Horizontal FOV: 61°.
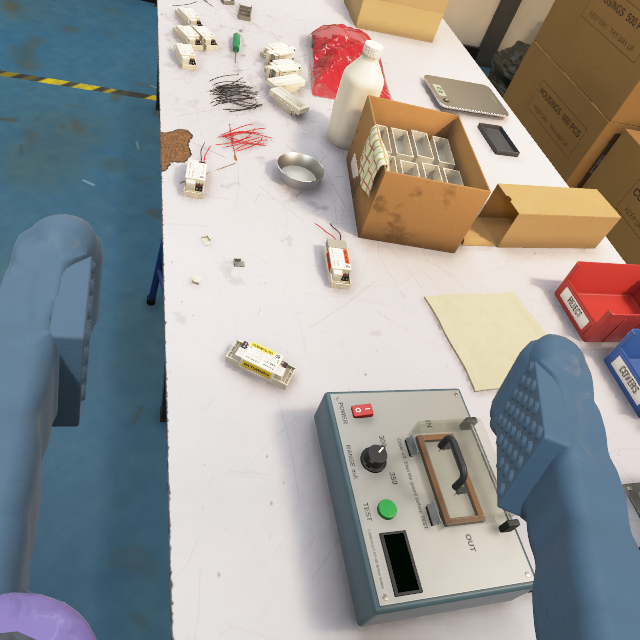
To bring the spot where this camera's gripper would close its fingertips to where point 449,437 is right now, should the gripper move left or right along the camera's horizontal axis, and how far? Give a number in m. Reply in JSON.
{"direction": "right", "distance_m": 0.148}

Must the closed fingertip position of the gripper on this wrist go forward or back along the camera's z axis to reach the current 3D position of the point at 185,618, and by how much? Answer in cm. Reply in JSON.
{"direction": "forward", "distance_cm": 42.0}

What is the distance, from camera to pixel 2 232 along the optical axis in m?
1.798

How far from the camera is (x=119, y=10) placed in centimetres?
301.1

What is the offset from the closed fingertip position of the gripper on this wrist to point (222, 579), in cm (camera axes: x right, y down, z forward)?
(-10.3, 27.8, 45.2)

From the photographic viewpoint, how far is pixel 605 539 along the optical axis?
0.087 m

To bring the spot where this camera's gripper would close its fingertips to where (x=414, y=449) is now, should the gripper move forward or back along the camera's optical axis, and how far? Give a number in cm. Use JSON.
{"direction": "forward", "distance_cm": 52.5}

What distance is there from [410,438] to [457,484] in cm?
8.9

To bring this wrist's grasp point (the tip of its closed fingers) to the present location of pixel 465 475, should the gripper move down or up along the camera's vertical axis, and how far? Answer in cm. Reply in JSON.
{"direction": "down", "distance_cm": 16.7}

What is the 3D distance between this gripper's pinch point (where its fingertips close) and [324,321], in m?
0.732

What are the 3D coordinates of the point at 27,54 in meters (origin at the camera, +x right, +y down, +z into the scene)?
(-1.339, -1.215, 2.504)

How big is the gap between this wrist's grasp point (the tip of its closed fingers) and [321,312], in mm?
743

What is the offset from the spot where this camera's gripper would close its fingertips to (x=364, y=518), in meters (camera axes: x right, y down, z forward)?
(0.050, 0.216, 0.463)

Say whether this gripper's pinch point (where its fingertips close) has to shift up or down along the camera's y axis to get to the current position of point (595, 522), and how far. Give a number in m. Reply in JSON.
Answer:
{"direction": "down", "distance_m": 0.032}

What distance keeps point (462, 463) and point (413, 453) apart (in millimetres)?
79

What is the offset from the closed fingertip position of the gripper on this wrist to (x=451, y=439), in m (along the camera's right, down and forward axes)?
(0.149, 0.133, 0.478)

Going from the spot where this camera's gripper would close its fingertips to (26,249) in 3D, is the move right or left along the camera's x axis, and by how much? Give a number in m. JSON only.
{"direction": "left", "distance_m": 0.056}

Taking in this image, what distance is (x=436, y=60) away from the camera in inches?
66.60

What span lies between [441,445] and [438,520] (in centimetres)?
8.2

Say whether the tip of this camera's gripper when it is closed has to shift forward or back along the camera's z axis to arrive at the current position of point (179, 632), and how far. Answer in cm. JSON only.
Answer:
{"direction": "forward", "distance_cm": 41.1}
